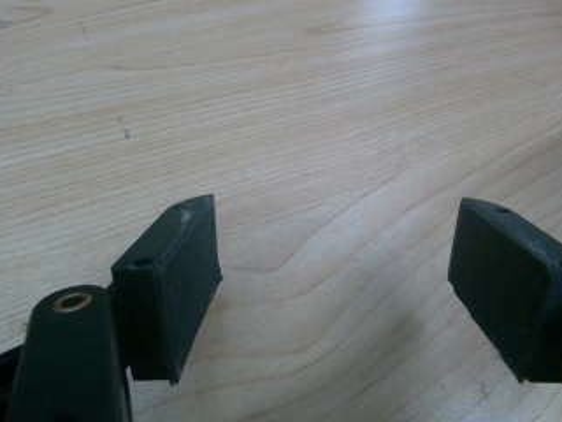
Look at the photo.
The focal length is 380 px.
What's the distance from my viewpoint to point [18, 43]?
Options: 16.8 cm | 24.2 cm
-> 16.8 cm
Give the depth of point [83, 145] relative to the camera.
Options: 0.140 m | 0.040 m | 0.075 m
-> 0.140 m
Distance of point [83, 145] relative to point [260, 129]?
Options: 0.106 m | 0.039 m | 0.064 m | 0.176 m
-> 0.064 m
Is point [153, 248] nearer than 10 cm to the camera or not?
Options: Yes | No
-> Yes
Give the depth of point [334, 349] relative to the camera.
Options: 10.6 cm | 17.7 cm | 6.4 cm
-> 10.6 cm
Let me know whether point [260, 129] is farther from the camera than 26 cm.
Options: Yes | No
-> No
